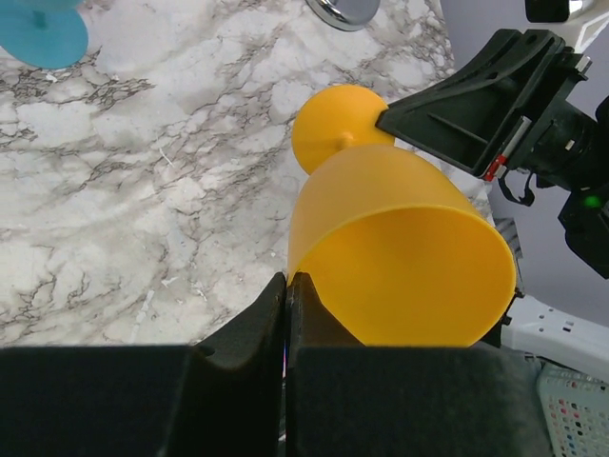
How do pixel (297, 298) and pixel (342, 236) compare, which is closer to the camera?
pixel (297, 298)

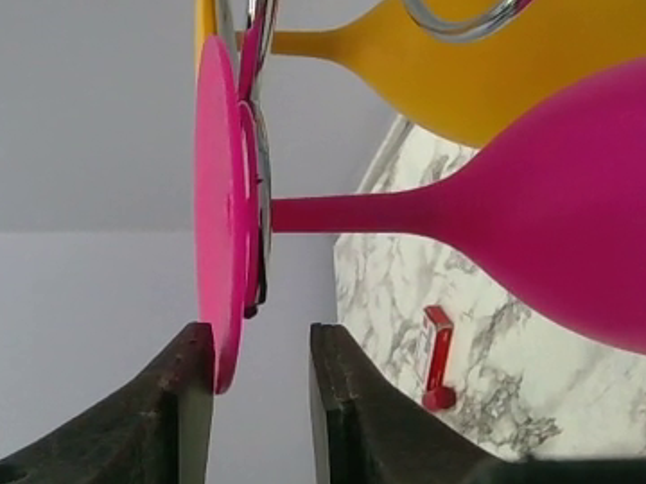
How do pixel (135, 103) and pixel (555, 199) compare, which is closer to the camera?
pixel (555, 199)

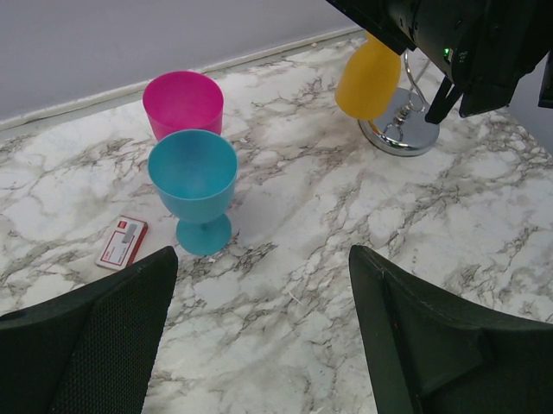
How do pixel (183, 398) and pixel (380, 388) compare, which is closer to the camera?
pixel (380, 388)

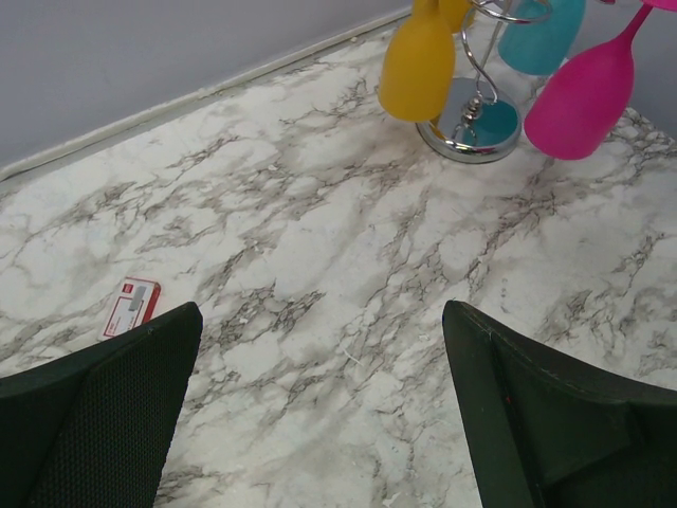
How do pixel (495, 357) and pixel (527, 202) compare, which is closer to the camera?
pixel (495, 357)

